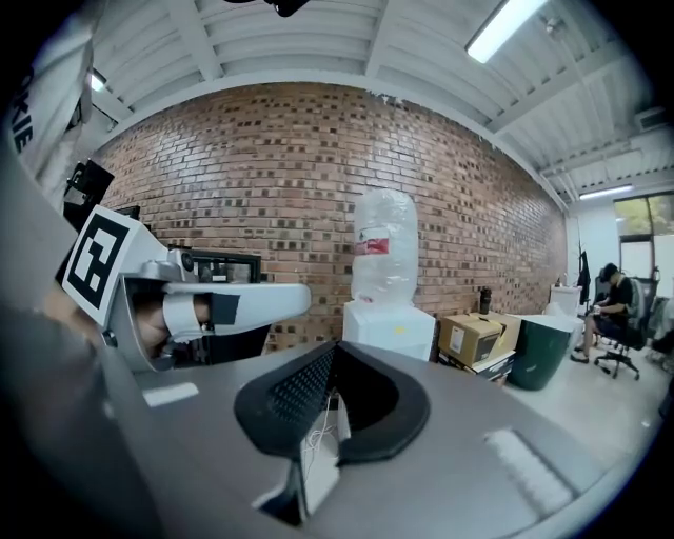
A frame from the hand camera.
What's the camera depth reading for pixel (x=370, y=339) (millimetres)? Just the number.
=> 476
Can you see the dispenser?
=> Yes.
need distance pixel (x=302, y=303) to pixel (x=393, y=207)
Answer in millimetres. Just the number.
=> 507
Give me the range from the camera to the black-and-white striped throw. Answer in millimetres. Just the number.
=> Not in this picture.
